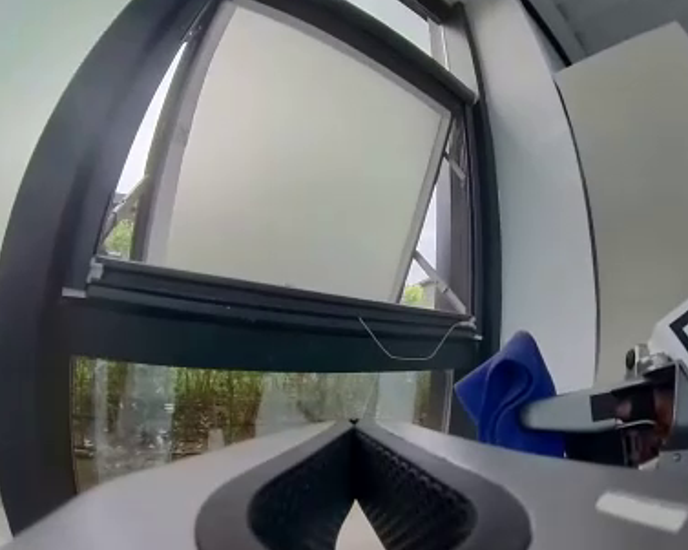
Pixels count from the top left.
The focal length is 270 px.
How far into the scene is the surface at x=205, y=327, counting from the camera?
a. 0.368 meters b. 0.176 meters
a
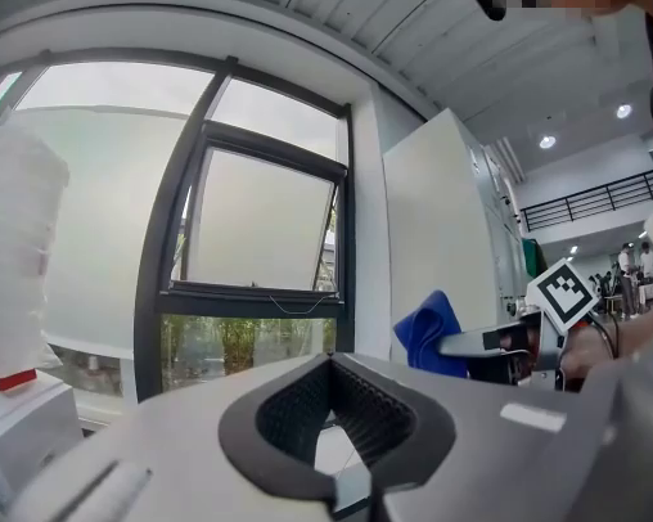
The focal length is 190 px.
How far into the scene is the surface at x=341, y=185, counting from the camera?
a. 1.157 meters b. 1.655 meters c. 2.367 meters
a
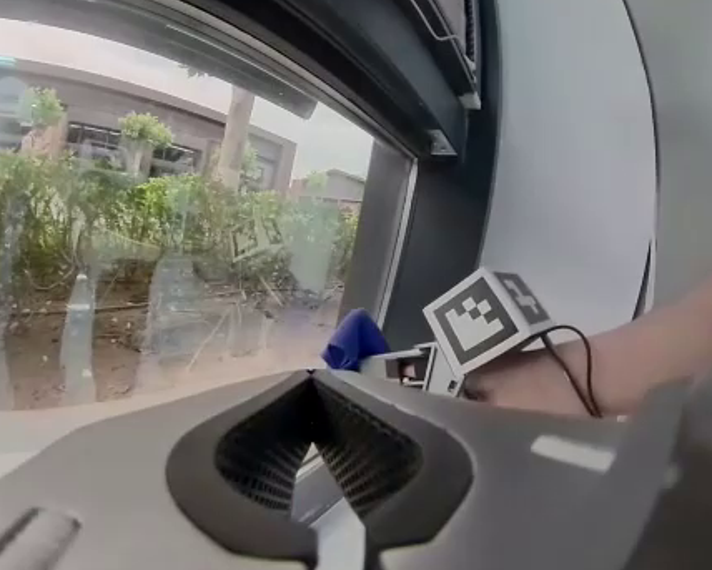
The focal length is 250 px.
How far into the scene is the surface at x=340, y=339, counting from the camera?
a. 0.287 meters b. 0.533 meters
a
